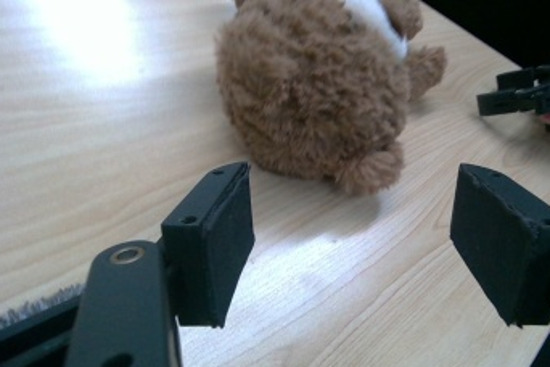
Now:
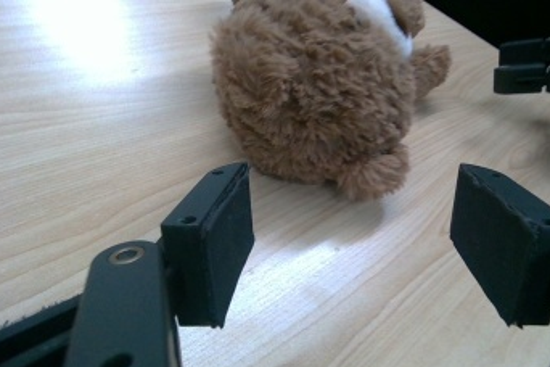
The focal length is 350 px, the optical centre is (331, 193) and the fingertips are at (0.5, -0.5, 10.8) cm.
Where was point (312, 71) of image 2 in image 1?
[311, 72]
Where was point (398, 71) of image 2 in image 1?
[392, 72]
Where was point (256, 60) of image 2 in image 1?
[258, 62]
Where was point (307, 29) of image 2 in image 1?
[306, 32]
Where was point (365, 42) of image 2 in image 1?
[361, 45]
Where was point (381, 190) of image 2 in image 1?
[377, 185]
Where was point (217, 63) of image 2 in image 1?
[222, 64]
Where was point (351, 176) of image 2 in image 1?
[348, 171]
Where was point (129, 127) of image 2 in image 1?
[137, 125]
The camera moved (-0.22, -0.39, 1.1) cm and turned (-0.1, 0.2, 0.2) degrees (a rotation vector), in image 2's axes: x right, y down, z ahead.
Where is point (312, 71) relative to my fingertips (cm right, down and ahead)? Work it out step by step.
Match in image 1: (311, 72)
Lens distortion: small
Without the rotation = (311, 72) rotated by (0.1, -0.2, -0.2) degrees = (309, 71)
Disparity in x = 309 - 312 = -3 px, too small to triangulate
Depth by eye ≈ 19.1 cm
Right of the camera = (x - centre x) × depth / focal length = (312 - 331) × 19.1 / 350 = -1.0 cm
Down from the camera = (y - centre y) × depth / focal length = (71 - 193) × 19.1 / 350 = -6.7 cm
Offset = (right, down, depth) - fingertips = (-1.0, -6.7, 19.1) - (0.5, -0.5, 10.8) = (-1.5, -6.2, 8.3) cm
If I closed now, would that point be between the fingertips? no
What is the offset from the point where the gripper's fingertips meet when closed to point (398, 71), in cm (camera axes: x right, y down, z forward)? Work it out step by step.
Match in image 1: (392, 72)
Lens distortion: small
Without the rotation = (392, 72) rotated by (0.1, -0.2, -0.2) degrees = (390, 71)
Disparity in x = 390 - 398 = -8 px, too small to triangulate
Depth by eye ≈ 20.8 cm
Right of the camera = (x - centre x) × depth / focal length = (398 - 331) × 20.8 / 350 = 4.0 cm
Down from the camera = (y - centre y) × depth / focal length = (71 - 193) × 20.8 / 350 = -7.3 cm
Offset = (right, down, depth) - fingertips = (4.0, -7.3, 20.8) - (0.5, -0.5, 10.8) = (3.5, -6.8, 10.0) cm
If I closed now, would that point be between the fingertips? no
